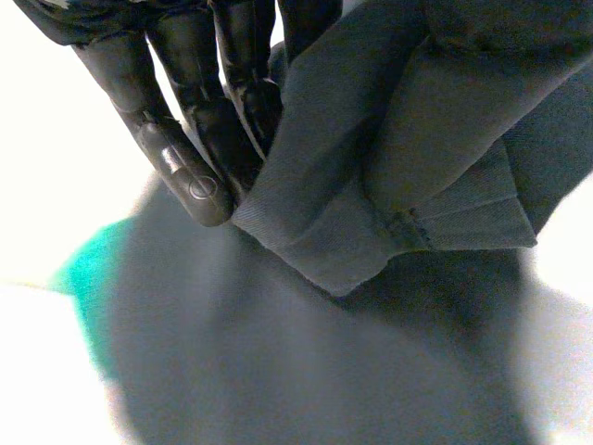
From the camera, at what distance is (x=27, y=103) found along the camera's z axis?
0.460 metres

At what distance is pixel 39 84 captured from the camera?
1.514 feet
